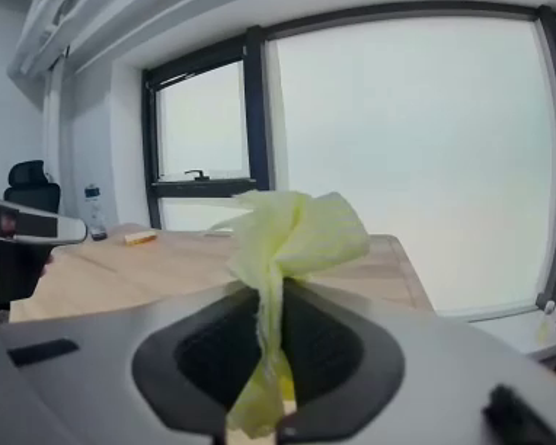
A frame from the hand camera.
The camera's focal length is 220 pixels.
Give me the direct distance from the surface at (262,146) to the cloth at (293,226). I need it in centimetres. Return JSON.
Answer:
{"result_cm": 103.2}
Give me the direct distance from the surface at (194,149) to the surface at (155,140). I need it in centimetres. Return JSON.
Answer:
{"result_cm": 35.0}
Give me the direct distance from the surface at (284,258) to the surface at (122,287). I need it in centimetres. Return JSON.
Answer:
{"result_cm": 59.9}
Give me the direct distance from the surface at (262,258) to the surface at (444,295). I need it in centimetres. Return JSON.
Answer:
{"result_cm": 141.1}
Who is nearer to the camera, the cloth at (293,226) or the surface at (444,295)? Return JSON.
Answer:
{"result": "cloth at (293,226)"}
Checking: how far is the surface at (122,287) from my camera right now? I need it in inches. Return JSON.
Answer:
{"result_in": 20.3}
